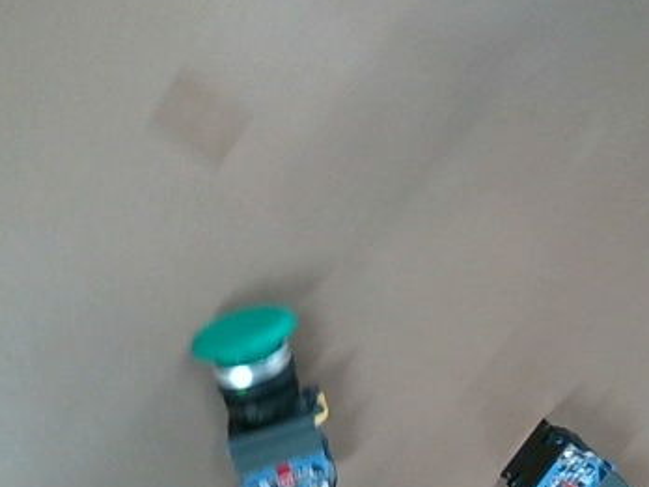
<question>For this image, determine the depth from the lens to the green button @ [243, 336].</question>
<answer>259 mm</answer>
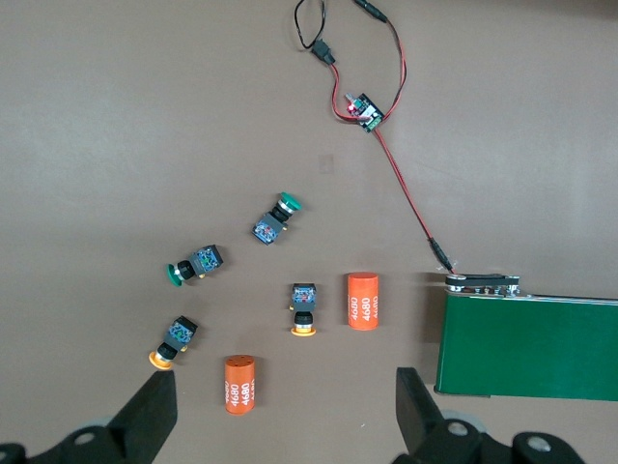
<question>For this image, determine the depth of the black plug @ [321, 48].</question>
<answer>546 mm</answer>
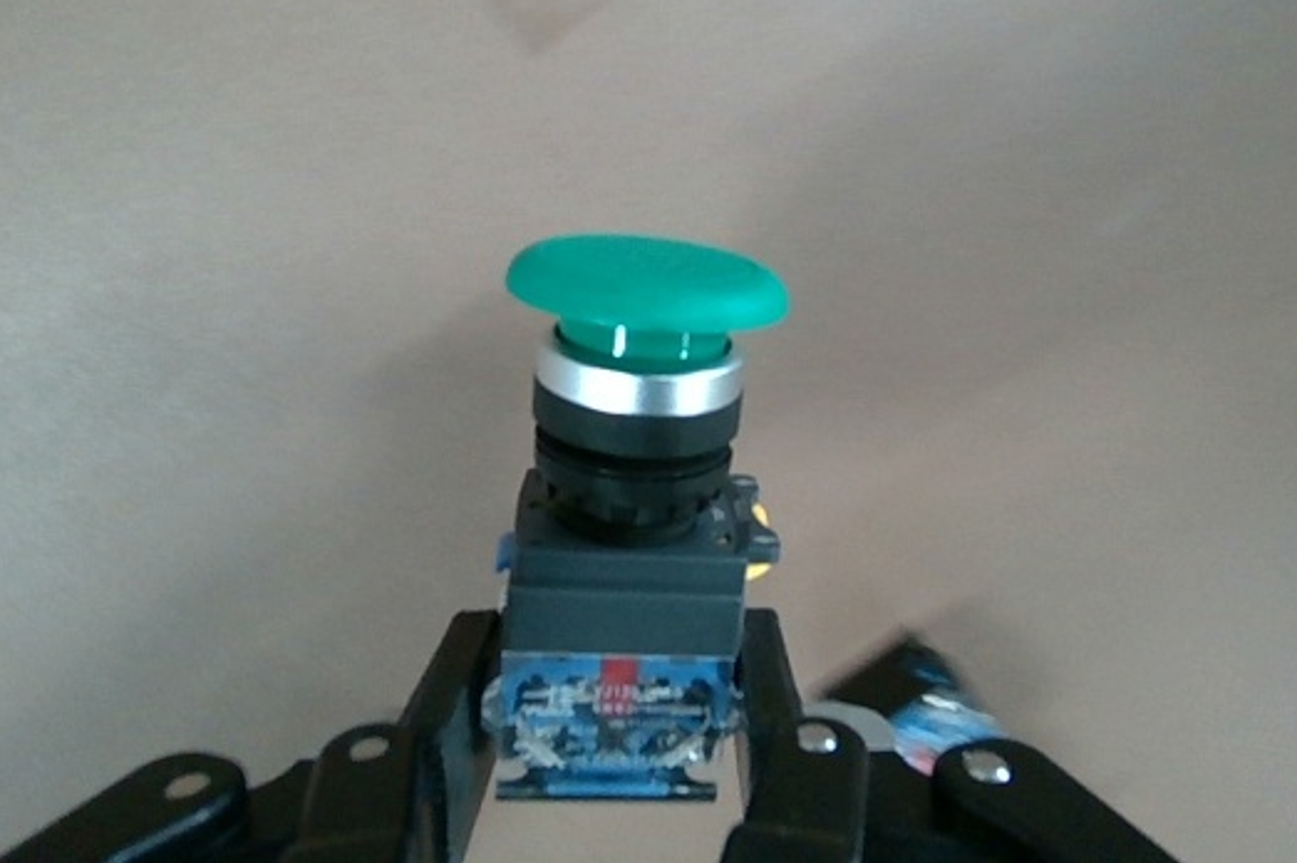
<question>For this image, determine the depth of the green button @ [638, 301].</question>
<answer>128 mm</answer>
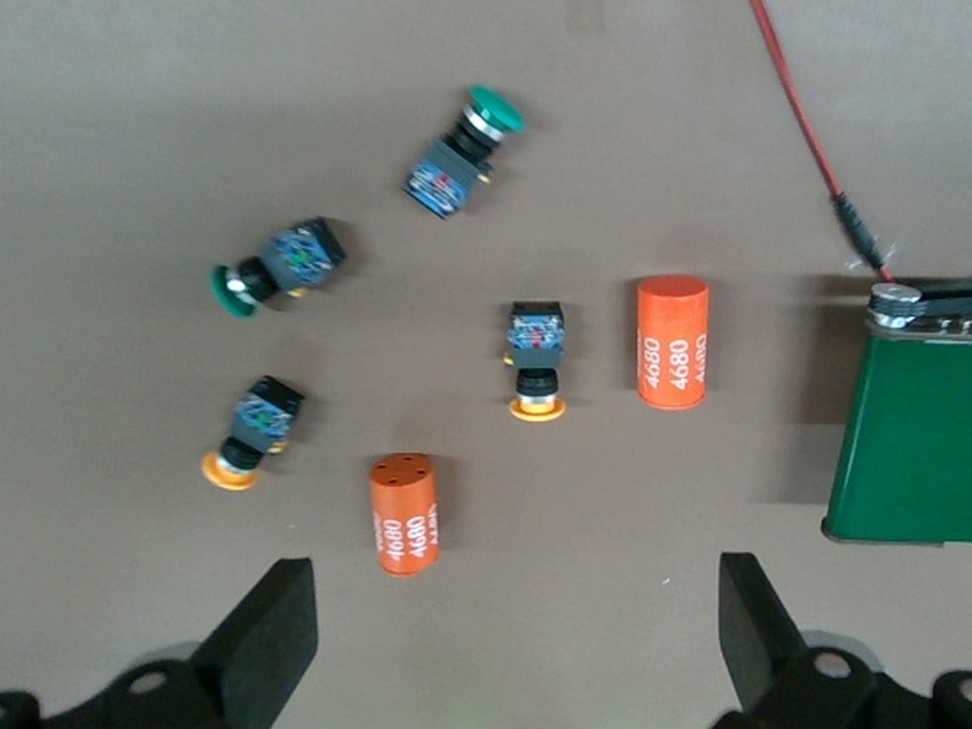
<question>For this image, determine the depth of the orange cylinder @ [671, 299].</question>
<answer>433 mm</answer>
